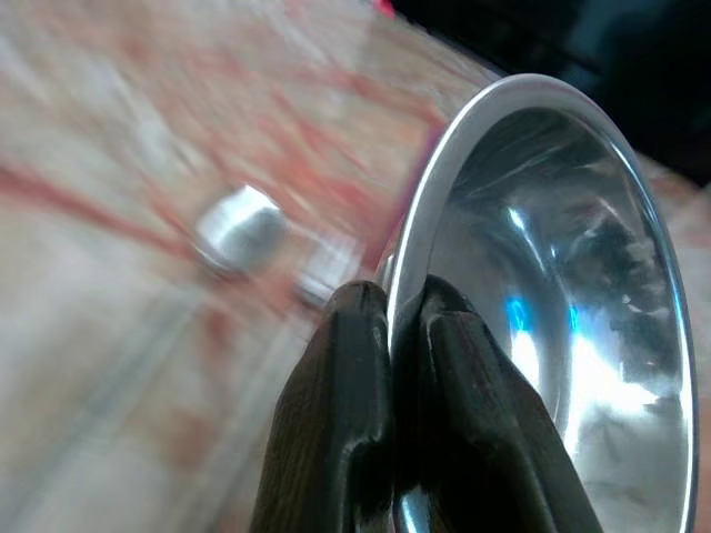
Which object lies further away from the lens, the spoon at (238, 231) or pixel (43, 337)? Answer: The spoon at (238, 231)
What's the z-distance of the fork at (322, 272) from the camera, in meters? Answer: 0.248 m
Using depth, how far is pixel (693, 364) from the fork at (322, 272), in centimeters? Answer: 17.0 cm
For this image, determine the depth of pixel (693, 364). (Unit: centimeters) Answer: 17.4 cm
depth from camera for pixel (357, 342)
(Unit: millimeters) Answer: 66 mm
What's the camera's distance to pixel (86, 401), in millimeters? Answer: 156 mm
